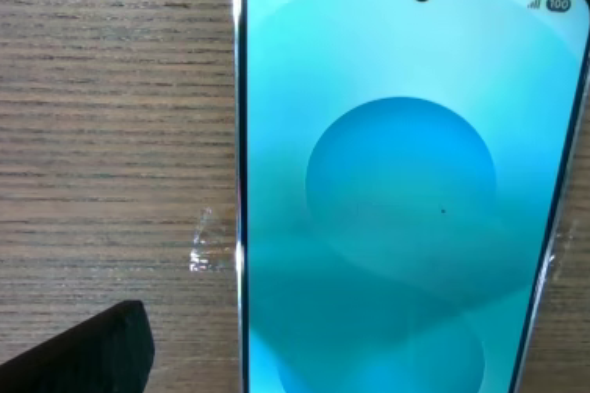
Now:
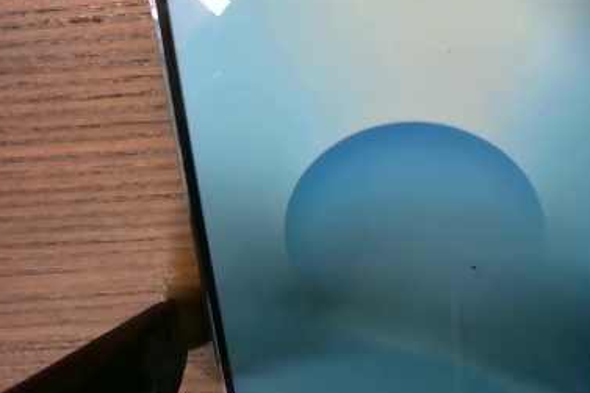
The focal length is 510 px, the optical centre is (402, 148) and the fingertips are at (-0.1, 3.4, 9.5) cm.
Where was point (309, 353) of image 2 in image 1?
[311, 275]
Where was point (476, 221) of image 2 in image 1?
[448, 175]
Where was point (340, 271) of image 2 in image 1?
[344, 208]
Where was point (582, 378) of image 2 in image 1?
[518, 309]
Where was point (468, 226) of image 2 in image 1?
[442, 179]
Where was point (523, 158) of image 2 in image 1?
[484, 131]
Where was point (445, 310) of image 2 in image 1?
[418, 243]
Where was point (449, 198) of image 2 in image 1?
[430, 156]
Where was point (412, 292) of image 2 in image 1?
[396, 228]
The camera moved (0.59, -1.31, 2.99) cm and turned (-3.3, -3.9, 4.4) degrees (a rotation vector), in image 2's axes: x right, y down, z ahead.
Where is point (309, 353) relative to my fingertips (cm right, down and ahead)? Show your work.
In image 1: (311, 275)
Lens distortion: small
Without the rotation = (311, 275) rotated by (3.3, 3.9, -4.4) degrees = (356, 248)
Disparity in y = 248 - 353 = -105 px
Pixels from centre = 248 - 148 = 100 px
Depth = (focal length * move down - pixels from centre * move ahead) / disparity = (510 * (-1.31) - 100 * 2.99) / (-105) = (-668.1 - 299) / (-105) = -967.1 / (-105) = 9.2 cm
Right of the camera = (x - centre x) * depth / focal length = (309 - 402) * 9.2 / 510 = -1.7 cm
Down from the camera = (y - centre y) * depth / focal length = (353 - 148) * 9.2 / 510 = 3.7 cm
Offset = (right, down, depth) - fingertips = (-1.7, 3.7, 9.2) - (-0.1, 3.4, 9.5) = (-1.6, 0.3, -0.3) cm
Between the fingers? yes
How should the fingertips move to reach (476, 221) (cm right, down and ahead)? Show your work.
In image 1: (448, 175)
Lens distortion: small
Without the rotation = (448, 175) rotated by (3.3, 3.9, -4.4) degrees = (484, 141)
Disparity in y = 141 - 221 = -80 px
Pixels from centre = 141 - 148 = -7 px
Depth = (focal length * move down - pixels from centre * move ahead) / disparity = (510 * (-1.31) - (-7) * 2.99) / (-80) = (-668.1 - (-20.93)) / (-80) = -647.17 / (-80) = 8.1 cm
Right of the camera = (x - centre x) * depth / focal length = (476 - 402) * 8.1 / 510 = 1.2 cm
Down from the camera = (y - centre y) * depth / focal length = (221 - 148) * 8.1 / 510 = 1.2 cm
Offset = (right, down, depth) - fingertips = (1.2, 1.2, 8.1) - (-0.1, 3.4, 9.5) = (1.3, -2.2, -1.4) cm
Between the fingers? no
